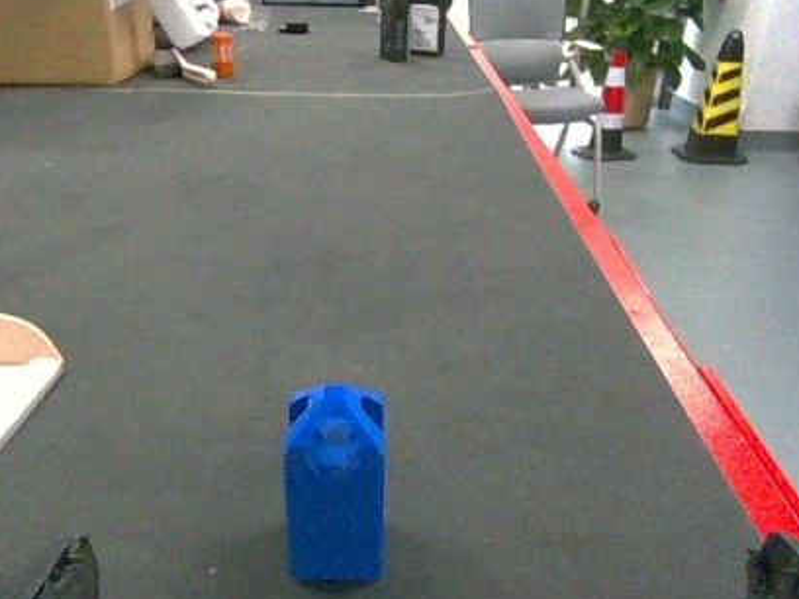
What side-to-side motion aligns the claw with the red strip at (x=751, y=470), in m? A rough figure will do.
Right: 0.23 meters.
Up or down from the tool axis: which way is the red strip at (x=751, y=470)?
Down.
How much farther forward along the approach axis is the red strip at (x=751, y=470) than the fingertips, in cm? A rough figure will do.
Roughly 29 centimeters.
